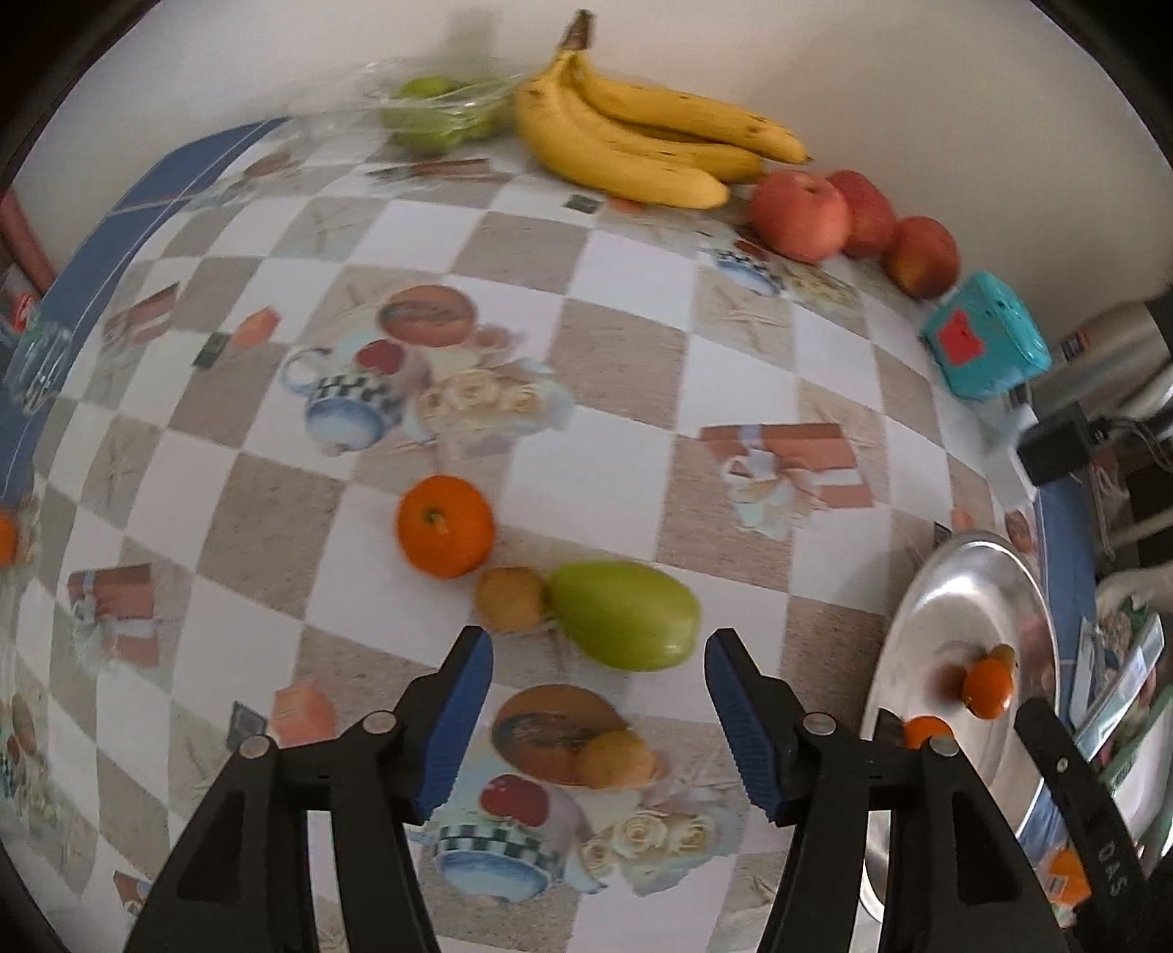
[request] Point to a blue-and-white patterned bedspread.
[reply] Blue-and-white patterned bedspread not found
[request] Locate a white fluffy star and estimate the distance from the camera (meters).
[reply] No white fluffy star visible
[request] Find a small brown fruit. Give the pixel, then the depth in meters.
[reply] (512, 600), 0.148m
